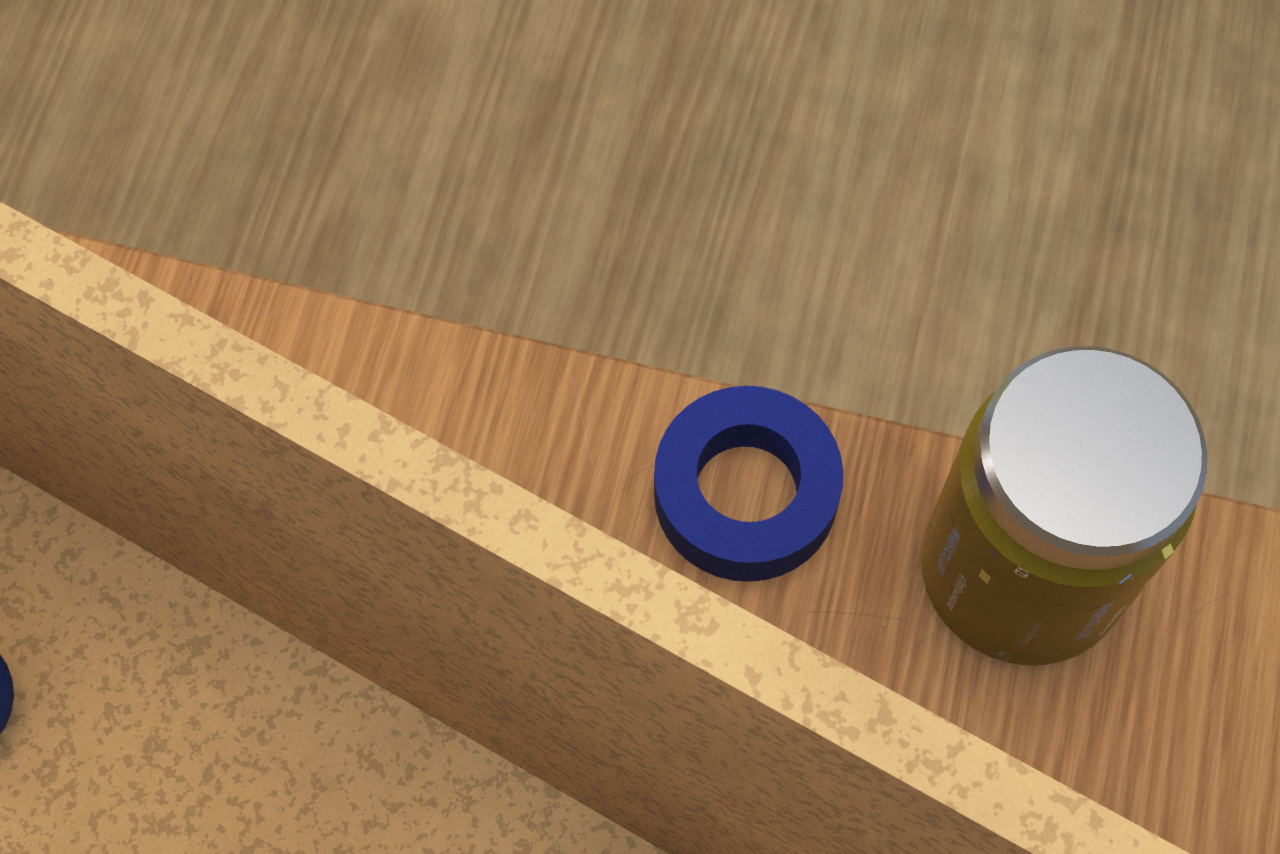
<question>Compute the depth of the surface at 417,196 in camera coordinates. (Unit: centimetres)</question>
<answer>144.9cm</answer>
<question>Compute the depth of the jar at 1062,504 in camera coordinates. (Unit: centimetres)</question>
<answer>48.6cm</answer>
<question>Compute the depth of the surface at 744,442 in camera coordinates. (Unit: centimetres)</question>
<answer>60.2cm</answer>
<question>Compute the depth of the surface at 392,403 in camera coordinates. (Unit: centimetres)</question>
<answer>61.1cm</answer>
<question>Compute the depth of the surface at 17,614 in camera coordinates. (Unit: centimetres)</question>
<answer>58.2cm</answer>
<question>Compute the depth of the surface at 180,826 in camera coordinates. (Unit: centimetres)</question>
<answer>55.8cm</answer>
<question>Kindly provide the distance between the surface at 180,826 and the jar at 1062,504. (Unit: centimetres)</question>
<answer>27.1cm</answer>
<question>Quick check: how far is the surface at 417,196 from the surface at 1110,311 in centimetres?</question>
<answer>52.8cm</answer>
